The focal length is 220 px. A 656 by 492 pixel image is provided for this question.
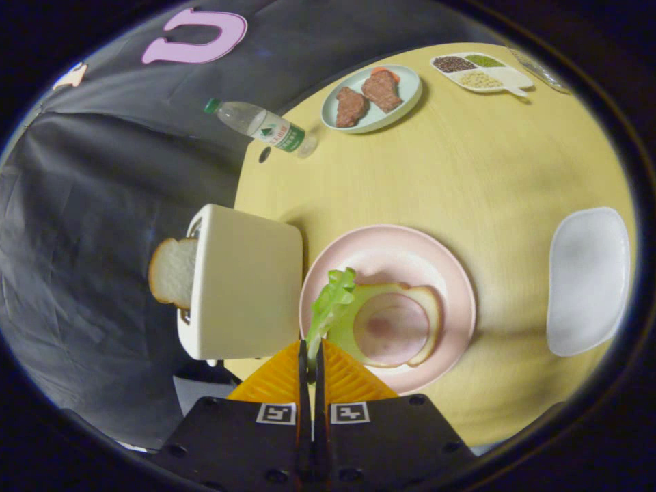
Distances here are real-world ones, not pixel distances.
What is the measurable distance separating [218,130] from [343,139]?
0.606 meters

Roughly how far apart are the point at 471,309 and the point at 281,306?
0.232m

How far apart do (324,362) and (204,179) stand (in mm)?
887

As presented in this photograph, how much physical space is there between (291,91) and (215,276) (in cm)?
69.0

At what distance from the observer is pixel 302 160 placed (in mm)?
440

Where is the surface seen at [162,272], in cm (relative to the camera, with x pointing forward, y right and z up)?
(21.8, -20.1, -3.6)

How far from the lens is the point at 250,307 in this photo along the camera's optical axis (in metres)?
0.256

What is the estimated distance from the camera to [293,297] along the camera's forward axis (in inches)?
12.10

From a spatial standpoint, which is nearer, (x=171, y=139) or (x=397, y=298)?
(x=397, y=298)

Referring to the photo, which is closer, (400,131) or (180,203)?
(400,131)

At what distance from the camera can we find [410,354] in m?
0.185

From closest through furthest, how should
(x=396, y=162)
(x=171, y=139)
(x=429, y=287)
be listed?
(x=429, y=287)
(x=396, y=162)
(x=171, y=139)

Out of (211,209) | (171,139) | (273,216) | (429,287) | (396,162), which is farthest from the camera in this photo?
(171,139)

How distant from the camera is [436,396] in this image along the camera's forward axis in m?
0.165

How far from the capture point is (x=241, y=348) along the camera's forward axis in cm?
23.7

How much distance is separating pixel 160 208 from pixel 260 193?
17.70 inches

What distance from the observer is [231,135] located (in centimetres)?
71.6

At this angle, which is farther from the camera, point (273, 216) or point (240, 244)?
point (273, 216)

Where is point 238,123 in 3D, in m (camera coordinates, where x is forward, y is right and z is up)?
(0.306, -0.149, 0.243)

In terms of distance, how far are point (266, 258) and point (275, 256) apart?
1.6 cm

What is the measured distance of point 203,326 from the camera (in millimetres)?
205

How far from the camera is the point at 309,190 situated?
1.297 ft

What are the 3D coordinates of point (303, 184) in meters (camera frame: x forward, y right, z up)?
(0.413, -0.045, 0.136)
